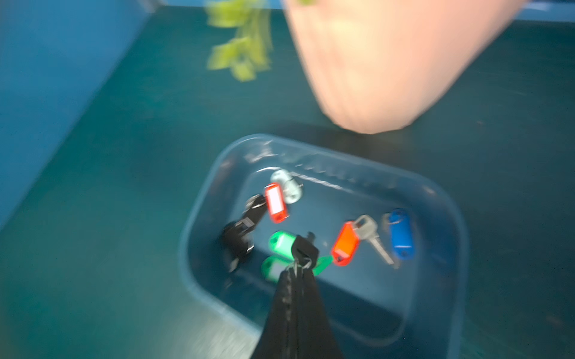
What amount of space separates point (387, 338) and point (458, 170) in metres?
0.192

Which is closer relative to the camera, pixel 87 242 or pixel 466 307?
pixel 466 307

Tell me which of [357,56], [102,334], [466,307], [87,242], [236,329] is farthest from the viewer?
[87,242]

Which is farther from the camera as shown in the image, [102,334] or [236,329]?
[102,334]

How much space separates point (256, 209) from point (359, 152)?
0.155 meters

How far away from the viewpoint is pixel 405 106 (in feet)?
0.629

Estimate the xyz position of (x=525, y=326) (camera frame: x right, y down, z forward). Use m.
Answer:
(0.217, 0.130, 0.183)

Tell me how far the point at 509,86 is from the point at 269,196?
337mm

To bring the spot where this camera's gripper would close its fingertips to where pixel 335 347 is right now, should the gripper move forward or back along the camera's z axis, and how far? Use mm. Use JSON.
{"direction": "back", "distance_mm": 37}

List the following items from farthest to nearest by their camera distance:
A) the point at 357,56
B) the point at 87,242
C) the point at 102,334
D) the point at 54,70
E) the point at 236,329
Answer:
the point at 54,70 → the point at 87,242 → the point at 102,334 → the point at 236,329 → the point at 357,56

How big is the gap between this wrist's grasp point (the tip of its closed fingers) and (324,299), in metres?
0.156

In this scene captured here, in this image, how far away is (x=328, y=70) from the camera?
184mm

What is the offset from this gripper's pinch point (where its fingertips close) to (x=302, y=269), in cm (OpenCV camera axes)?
(0.3, -1.0, -0.2)

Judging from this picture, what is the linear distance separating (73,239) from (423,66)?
1.675ft

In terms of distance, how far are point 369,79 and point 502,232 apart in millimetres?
208

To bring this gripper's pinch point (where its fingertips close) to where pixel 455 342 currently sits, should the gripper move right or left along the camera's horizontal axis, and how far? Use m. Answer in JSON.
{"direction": "right", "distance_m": 0.118}

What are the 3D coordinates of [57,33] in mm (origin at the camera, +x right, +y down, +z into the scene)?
(-435, -249, 381)

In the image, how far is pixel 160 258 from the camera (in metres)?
0.283

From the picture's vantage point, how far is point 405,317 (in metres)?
0.203

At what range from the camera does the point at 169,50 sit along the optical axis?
450mm

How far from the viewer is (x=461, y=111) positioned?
0.855ft

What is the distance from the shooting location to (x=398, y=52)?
0.456 ft

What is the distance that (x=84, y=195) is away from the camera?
355 mm

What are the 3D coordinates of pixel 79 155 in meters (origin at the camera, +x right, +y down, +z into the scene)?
(-0.404, -0.033, 0.393)

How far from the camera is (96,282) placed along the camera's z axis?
0.292 m

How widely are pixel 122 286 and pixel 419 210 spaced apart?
15.44 inches

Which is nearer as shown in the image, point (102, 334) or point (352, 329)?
point (352, 329)
